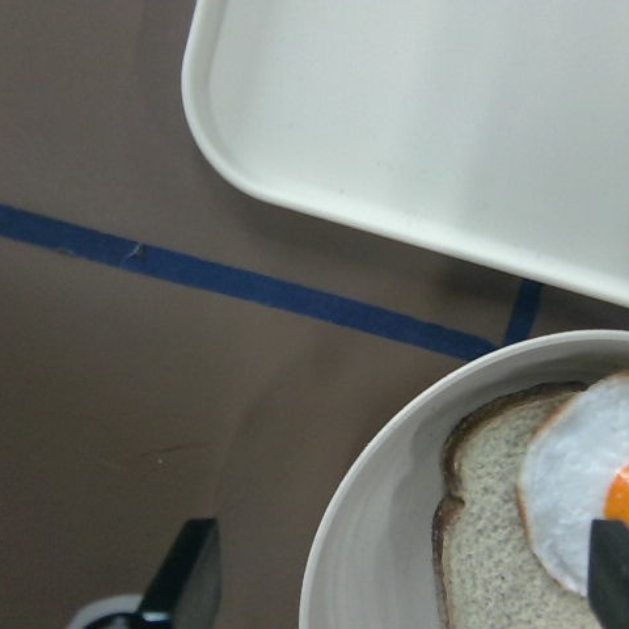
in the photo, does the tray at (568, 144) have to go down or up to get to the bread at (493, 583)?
down
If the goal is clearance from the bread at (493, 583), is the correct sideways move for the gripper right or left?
left
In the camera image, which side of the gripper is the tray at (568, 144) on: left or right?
right
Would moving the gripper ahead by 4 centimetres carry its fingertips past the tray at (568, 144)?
No
